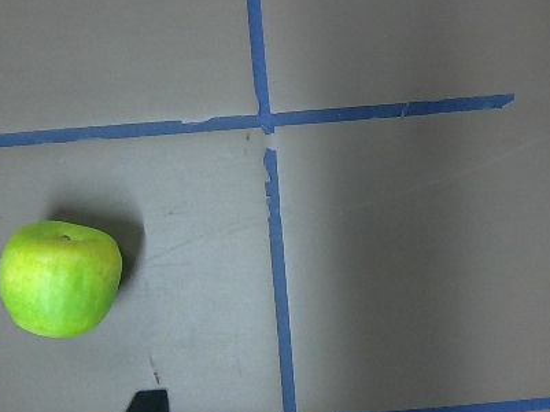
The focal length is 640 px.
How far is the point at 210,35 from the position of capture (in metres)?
0.47

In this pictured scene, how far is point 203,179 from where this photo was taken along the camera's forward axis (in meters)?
0.48

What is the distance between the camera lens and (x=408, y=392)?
0.50 m

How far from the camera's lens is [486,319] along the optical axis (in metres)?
0.49

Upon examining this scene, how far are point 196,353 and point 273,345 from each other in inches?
2.38

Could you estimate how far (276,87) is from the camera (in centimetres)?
46.8

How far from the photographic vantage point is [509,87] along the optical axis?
457 millimetres

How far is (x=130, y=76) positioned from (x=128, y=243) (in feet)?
0.42

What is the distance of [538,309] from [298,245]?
0.19 meters

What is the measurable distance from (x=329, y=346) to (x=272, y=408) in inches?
2.67

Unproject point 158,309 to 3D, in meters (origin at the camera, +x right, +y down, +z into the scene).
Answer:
(-0.090, 0.080, 0.504)

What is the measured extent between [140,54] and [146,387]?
25.8 cm

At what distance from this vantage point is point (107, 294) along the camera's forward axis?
0.45 m

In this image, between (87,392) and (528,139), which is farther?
(87,392)

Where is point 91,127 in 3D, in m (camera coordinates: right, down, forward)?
(-0.137, -0.059, 0.482)

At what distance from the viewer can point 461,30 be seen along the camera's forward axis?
0.45 metres

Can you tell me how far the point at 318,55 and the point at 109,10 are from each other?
0.515 ft

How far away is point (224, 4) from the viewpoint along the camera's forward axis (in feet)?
1.51

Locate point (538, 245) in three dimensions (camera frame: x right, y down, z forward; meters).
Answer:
(0.200, 0.030, 0.476)

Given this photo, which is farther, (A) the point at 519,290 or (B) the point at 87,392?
(B) the point at 87,392

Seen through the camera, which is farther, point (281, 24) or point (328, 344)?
point (328, 344)
